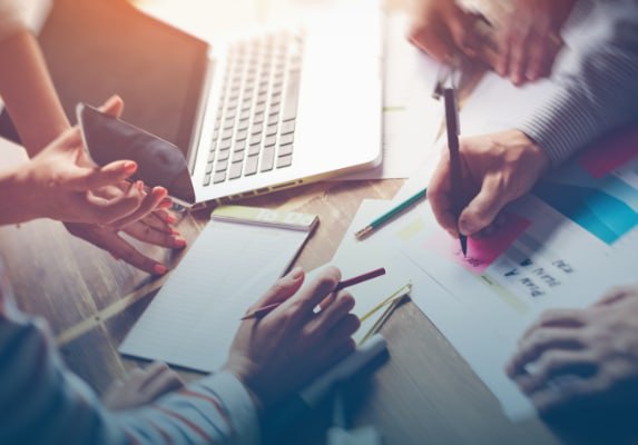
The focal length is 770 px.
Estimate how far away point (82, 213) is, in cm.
73.0
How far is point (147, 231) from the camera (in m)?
0.751
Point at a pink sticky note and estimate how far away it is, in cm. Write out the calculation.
Location: (480, 245)
Endpoints: (425, 247), (529, 225)
Span in pixels = √((529 - 425)² + (247 - 225)²) = 106 px
Actual span ≈ 9.2 cm
Distance from the camera = focal length · actual span / span in pixels = 770 · 9.2 / 106 = 66.8 cm
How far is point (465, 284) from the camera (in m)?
0.647
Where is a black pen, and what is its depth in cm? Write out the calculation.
Location: (454, 159)
Endpoints: (448, 88), (463, 255)
Span in pixels = √((463 - 448)² + (255 - 88)²) = 168 px
Actual span ≈ 14.1 cm
Distance from the camera = focal length · actual span / span in pixels = 770 · 14.1 / 168 = 64.6 cm
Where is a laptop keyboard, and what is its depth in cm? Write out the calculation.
Location: (257, 108)
Endpoints: (234, 179), (281, 31)
Span in pixels = √((281 - 234)² + (179 - 31)²) = 155 px
Actual span ≈ 16.7 cm
Distance from the camera = focal length · actual span / span in pixels = 770 · 16.7 / 155 = 83.0 cm
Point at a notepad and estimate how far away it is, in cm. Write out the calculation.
Location: (217, 286)
Endpoints: (150, 357), (286, 213)
Span in pixels = √((286 - 150)² + (357 - 213)²) = 198 px
Actual span ≈ 18.2 cm
Distance from the camera = focal length · actual span / span in pixels = 770 · 18.2 / 198 = 70.8 cm
